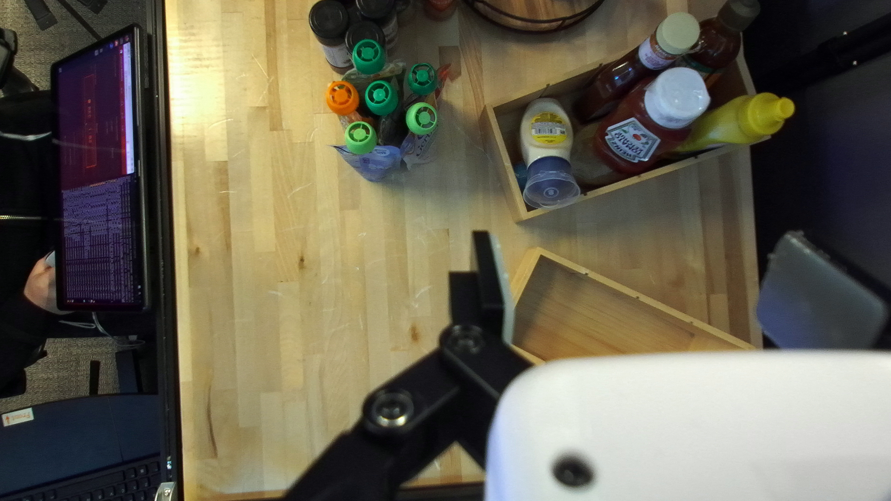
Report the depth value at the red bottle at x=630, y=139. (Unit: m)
About 0.520 meters.
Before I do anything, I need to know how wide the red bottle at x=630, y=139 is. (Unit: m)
About 0.071 meters.
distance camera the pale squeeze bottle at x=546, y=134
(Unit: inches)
About 22.5 inches.
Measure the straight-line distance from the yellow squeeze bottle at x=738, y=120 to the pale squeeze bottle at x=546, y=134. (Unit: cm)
About 19.1 centimeters.
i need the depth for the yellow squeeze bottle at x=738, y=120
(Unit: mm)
About 476 millimeters.
